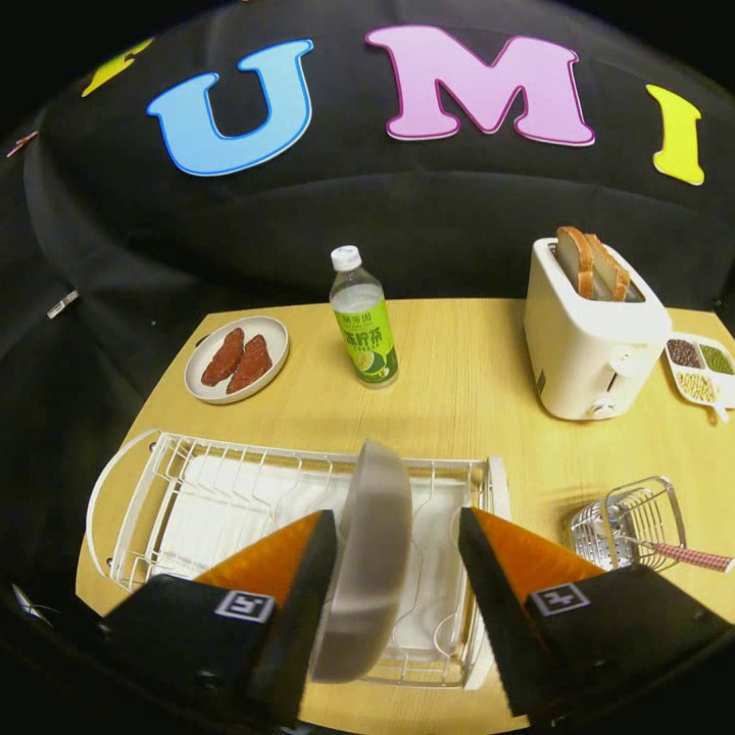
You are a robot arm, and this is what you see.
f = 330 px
Give your best guess for how wide the green-labelled bottle located at [363, 324] is. (in centimeters)
Answer:
6 centimeters
As seen in the photo, which lies farther from the camera: the white toaster located at [591, 341] or the wooden table located at [470, 407]?
Answer:
the wooden table
Need depth of the green-labelled bottle located at [363, 324] from the camera. (in centimeters)
Answer:
36 centimeters
